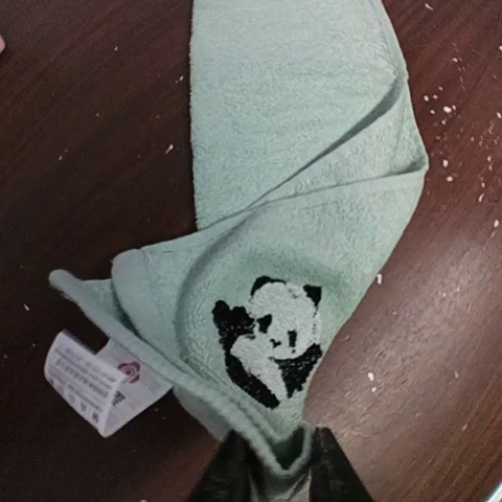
Picture-wise, does getting the white care label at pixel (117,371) to the green towel at pixel (311,161) require moving it down or up?
up
To line up with the white care label, does the gripper go right or left?
left
If the green towel at pixel (311,161) were picked up and set down at the white care label, which way would it have moved across the image: left or right?
left
Is a 5 cm forward movement of the gripper going to undershoot the green towel at pixel (311,161) with the fingertips? Write 1 for yes and 0 for no.
1
